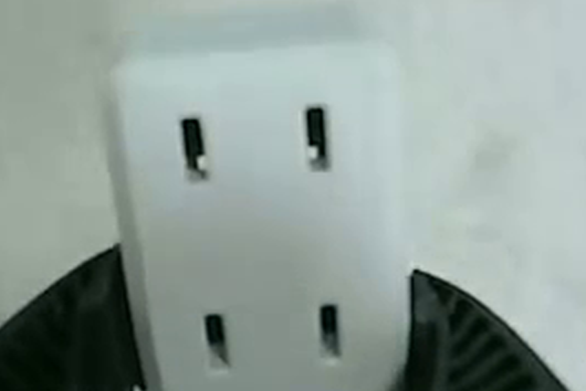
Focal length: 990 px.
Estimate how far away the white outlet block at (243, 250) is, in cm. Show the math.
Physical size ≈ 3.3 cm
Opposite edges: (123, 259), (405, 238)
Size in the image = √((405 − 123)² + (259 − 238)²) = 283 px
Depth = focal length × physical size / size in the image = 990 × 3.3 / 283 = 11.5 cm
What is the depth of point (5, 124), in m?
0.226
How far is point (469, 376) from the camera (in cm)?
10.9
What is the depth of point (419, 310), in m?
0.122
